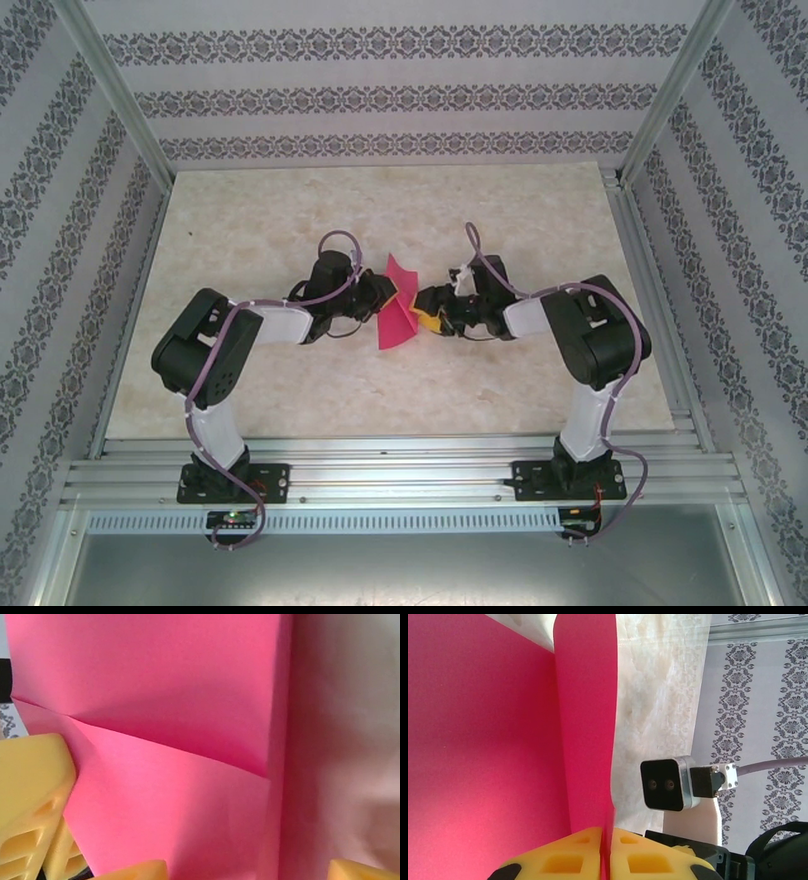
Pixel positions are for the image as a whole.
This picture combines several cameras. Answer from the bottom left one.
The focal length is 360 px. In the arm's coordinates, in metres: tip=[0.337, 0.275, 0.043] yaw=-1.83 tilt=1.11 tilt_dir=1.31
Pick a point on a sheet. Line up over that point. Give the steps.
Sheet: at (156, 656)
Going straight down, the gripper lands at: (248, 876)
Gap right in the image ≈ -0.030 m
Gap up in the image ≈ 0.052 m
Image right, in the arm's axes = (cos(yaw), sin(yaw)) = (cos(-1.83), sin(-1.83)) = (-0.256, -0.967)
Image up, in the arm's axes = (-sin(yaw), cos(yaw)) = (0.967, -0.256)
Move = gap right × image right + gap up × image up = -0.030 × (-0.256, -0.967) + 0.052 × (0.967, -0.256) = (0.058, 0.016) m
Goal = tip + move = (0.337, 0.275) + (0.058, 0.016) = (0.395, 0.291) m
Length of the move = √(0.058² + 0.016²) = 0.060 m
Lined up before the move (within 0.02 m)? 0.060 ≥ 0.02, so no
